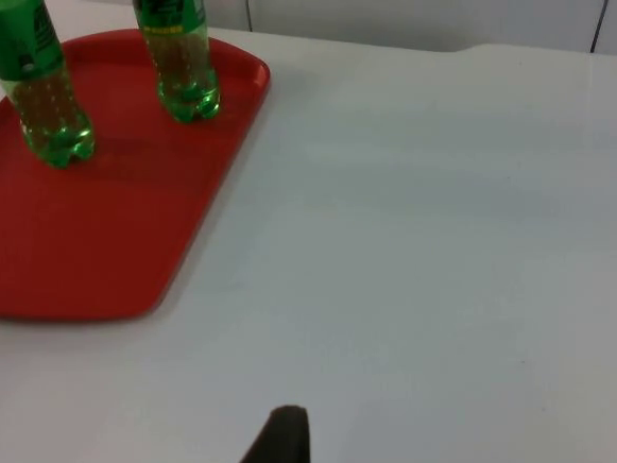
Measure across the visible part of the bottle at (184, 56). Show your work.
True span ≈ 5.1 cm
Endpoints: (154, 62), (208, 52)
Span in pixels = √((208 − 154)² + (62 − 52)²) = 55 px
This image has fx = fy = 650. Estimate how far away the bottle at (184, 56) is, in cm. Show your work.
Depth = focal length × true span / span in pixels = 650 × 5.1 / 55 = 60.3 cm
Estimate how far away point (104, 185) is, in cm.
59.2
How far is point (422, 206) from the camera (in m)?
0.57
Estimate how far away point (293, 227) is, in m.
0.55
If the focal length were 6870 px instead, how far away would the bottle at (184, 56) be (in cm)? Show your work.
Depth = focal length × true span / span in pixels = 6870 × 5.1 / 55 = 637.0 cm
